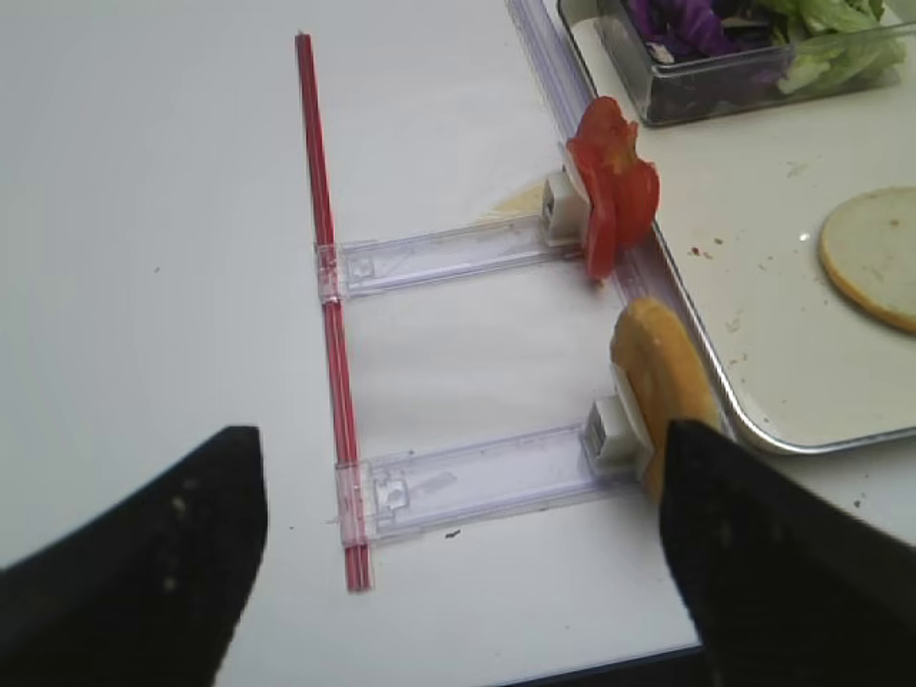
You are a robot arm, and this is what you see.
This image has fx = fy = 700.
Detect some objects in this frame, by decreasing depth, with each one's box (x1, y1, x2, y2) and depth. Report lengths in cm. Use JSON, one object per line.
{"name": "purple cabbage", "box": [630, 0, 739, 59], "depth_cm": 46.2}
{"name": "green lettuce", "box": [757, 0, 906, 94], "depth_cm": 44.0}
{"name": "clear plastic container", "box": [598, 0, 916, 126], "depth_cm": 43.6}
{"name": "clear plastic strip", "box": [318, 215, 581, 302], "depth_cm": 40.8}
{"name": "round flat bread", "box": [819, 187, 916, 332], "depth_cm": 38.3}
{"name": "red tomato slice", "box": [567, 97, 660, 279], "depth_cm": 37.0}
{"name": "metal tray", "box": [558, 0, 916, 455], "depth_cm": 35.8}
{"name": "clear plastic strip", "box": [338, 425, 637, 545], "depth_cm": 33.4}
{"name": "round flat bread", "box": [611, 298, 721, 501], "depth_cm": 26.2}

